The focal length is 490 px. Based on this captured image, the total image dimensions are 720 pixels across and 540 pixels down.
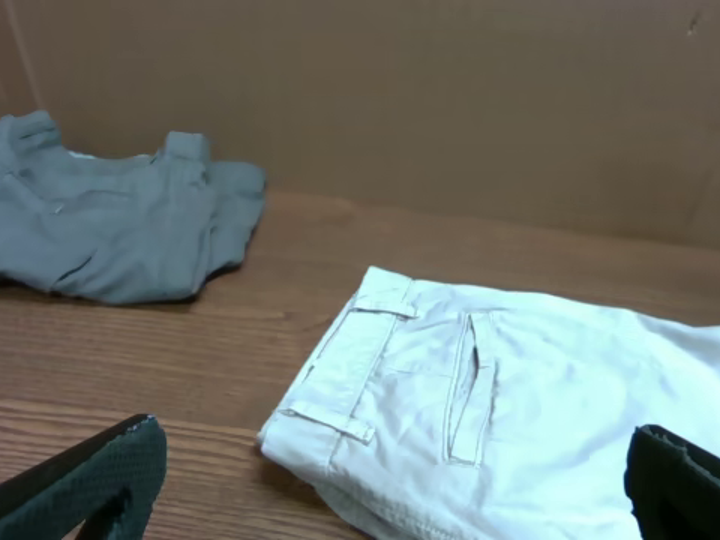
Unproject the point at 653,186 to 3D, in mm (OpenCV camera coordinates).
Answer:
(362, -103, 572)

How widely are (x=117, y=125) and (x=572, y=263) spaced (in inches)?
22.06

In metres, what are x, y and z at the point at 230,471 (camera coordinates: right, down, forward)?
(-0.072, 0.112, 0.276)

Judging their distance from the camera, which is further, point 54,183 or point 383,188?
point 383,188

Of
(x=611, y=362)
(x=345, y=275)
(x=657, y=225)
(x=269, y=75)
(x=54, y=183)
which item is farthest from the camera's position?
(x=657, y=225)

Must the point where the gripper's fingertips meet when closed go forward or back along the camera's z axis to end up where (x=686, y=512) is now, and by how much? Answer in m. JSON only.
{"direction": "back", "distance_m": 0.022}

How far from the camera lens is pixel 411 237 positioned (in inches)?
21.51

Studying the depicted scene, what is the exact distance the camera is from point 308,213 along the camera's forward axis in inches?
22.69

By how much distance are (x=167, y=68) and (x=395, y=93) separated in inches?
10.20

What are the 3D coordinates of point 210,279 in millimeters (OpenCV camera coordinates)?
(-130, 9, 440)

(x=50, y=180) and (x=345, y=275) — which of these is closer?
(x=345, y=275)

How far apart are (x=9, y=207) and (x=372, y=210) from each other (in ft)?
1.176

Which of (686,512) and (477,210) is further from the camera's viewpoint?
(477,210)

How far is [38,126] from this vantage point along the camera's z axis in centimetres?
55.2

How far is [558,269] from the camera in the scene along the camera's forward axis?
0.514 metres

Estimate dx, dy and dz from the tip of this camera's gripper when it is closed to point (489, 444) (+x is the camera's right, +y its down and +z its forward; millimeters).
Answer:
(65, 63, 170)

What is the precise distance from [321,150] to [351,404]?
1.242ft

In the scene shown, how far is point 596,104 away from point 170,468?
0.539 metres

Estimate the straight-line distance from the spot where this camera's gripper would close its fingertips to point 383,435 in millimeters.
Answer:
192

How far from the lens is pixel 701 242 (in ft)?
1.977

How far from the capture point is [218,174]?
0.576 meters

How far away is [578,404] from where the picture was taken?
0.955ft

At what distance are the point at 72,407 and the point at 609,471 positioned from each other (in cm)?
31.5

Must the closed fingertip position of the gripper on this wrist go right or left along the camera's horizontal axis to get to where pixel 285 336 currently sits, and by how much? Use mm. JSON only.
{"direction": "left", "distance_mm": 63}

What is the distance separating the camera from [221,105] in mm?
582

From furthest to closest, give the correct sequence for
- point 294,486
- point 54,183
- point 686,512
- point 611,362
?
point 54,183
point 611,362
point 294,486
point 686,512

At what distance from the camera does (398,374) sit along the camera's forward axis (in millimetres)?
326
